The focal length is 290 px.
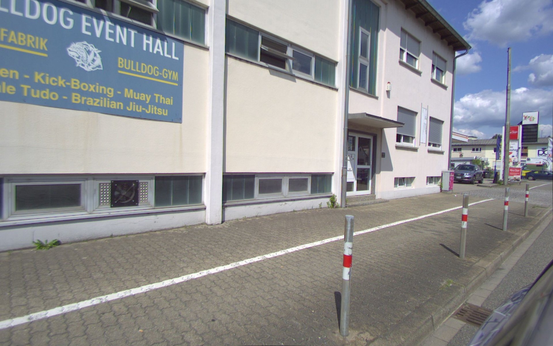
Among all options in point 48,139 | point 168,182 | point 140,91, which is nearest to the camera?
point 48,139

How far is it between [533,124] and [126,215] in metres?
40.3

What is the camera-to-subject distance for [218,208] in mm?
5876

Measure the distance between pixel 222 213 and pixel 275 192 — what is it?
1590mm

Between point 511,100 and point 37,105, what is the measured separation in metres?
30.2

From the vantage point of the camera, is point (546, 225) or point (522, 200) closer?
point (546, 225)

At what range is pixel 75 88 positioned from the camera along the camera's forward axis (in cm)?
430

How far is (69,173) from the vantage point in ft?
14.3

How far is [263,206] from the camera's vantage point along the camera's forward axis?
6.82 m

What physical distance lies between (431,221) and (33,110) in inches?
319

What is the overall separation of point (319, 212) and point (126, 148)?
15.9 feet

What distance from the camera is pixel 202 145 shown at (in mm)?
5767

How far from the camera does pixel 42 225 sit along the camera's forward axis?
410 centimetres

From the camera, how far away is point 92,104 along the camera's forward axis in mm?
4487

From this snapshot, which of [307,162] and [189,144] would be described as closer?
[189,144]

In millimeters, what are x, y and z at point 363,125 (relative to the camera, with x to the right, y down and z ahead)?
(3043, -1422, 9637)

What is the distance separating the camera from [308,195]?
25.8 ft

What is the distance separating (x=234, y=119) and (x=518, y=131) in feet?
124

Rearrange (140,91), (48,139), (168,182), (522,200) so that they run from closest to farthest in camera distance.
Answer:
(48,139) < (140,91) < (168,182) < (522,200)

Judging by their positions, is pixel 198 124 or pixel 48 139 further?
pixel 198 124

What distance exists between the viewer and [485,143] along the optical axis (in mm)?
70713

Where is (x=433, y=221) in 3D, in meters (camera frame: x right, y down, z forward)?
(3.94, 1.22, 7.00)

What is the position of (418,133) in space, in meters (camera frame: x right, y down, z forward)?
(6.37, -1.52, 12.51)
